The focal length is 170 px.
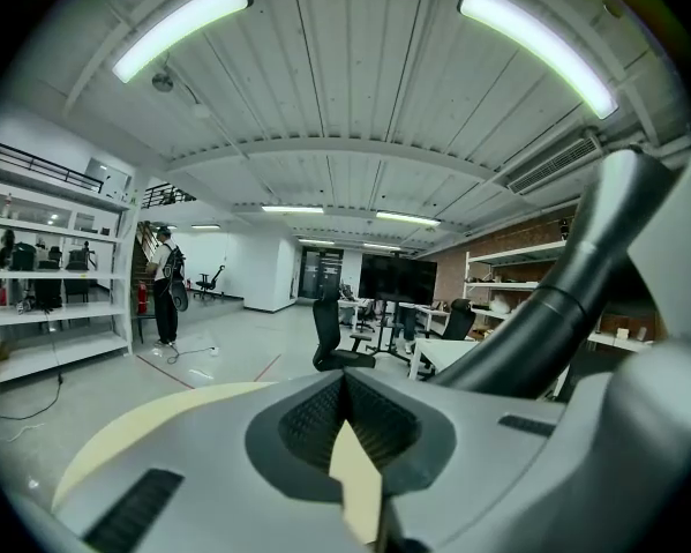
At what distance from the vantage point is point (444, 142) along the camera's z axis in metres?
1.644

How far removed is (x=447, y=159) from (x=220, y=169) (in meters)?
3.607

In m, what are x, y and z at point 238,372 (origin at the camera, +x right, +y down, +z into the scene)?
(-1.409, 1.249, 1.895)

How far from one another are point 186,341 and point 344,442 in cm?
336.7

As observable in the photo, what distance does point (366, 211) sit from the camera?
410.6cm

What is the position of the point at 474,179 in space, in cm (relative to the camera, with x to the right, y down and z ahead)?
(175.8, -133.8, 190.3)

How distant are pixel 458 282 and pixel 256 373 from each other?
493.8 cm

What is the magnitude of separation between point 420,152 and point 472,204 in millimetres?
1892

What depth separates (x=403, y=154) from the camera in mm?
1850

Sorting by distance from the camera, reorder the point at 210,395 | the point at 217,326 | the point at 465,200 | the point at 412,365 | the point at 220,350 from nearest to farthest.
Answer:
the point at 210,395 → the point at 412,365 → the point at 220,350 → the point at 465,200 → the point at 217,326

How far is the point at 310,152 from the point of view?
194.0 centimetres

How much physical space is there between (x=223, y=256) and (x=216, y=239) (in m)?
0.616

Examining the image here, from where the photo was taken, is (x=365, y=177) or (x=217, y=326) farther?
(x=217, y=326)

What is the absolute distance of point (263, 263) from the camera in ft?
16.444

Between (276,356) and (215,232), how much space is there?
4.577 m

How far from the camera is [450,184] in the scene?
2.446m

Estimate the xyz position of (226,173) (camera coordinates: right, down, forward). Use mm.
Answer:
(-2213, -1944, 2644)

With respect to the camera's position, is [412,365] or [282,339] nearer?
[412,365]

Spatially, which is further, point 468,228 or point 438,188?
point 468,228

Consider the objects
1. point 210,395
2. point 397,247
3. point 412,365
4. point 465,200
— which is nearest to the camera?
point 210,395

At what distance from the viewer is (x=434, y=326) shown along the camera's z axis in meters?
5.396

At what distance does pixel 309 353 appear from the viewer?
2.842 meters

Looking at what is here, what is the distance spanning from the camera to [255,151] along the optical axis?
1.910 meters
